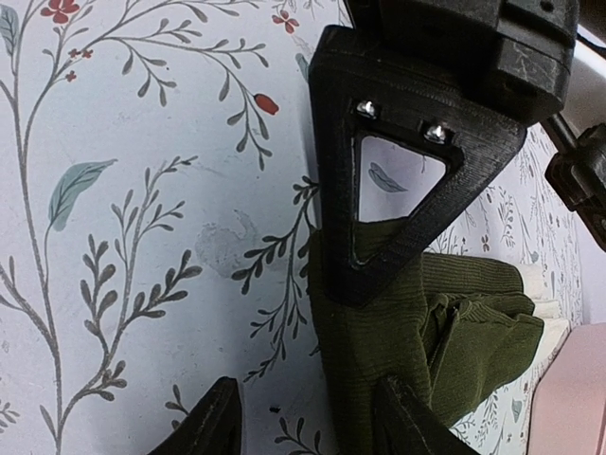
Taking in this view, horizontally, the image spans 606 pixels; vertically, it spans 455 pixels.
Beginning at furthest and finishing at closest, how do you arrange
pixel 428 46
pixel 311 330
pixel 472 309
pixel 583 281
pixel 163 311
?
pixel 583 281 > pixel 472 309 > pixel 311 330 > pixel 163 311 > pixel 428 46

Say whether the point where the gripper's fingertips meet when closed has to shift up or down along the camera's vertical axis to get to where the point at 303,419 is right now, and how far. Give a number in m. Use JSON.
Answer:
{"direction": "down", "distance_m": 0.021}

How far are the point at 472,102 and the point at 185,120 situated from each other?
0.301 feet

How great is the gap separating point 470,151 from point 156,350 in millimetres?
107

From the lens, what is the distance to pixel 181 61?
10.6 cm

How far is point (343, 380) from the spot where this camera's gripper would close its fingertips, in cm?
1.8

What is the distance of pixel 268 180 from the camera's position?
0.12m

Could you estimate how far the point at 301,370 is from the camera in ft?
0.36

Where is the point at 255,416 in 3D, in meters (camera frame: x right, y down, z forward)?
(-0.017, 0.067, 0.098)

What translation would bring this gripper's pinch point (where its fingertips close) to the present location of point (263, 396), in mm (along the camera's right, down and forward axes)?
(-16, 7, 8)

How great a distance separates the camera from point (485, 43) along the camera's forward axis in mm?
55

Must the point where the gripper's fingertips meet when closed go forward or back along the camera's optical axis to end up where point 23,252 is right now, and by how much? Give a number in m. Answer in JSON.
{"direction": "back", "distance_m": 0.024}

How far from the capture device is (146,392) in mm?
81

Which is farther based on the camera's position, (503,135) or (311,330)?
(311,330)

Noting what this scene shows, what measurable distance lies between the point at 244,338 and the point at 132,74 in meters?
0.10

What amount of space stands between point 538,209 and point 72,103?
1.283 ft

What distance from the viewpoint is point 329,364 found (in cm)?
11.1

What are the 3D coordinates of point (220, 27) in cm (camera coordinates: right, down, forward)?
(-3.6, -8.4, 11.7)

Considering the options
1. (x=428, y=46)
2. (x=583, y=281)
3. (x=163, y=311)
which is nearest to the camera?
(x=428, y=46)

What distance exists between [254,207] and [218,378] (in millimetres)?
59

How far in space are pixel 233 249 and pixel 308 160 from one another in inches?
1.91

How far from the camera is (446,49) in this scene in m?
0.07

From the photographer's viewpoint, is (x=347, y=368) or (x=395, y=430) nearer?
(x=395, y=430)

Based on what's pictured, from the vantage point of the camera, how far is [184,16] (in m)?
0.11

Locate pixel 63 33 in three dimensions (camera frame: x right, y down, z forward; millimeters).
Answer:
(-89, -70, 81)

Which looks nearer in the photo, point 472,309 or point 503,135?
point 503,135

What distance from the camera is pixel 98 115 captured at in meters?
0.09
